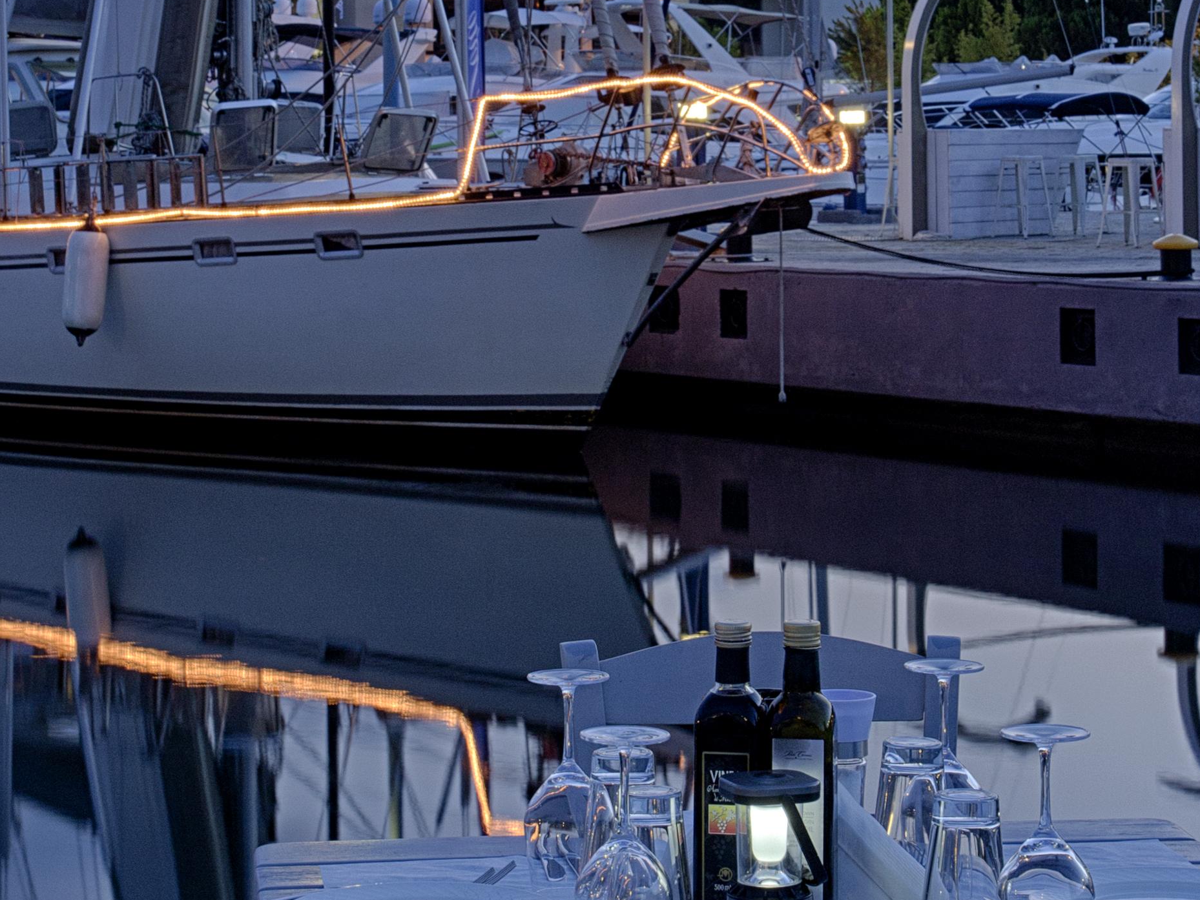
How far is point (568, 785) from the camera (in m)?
2.881
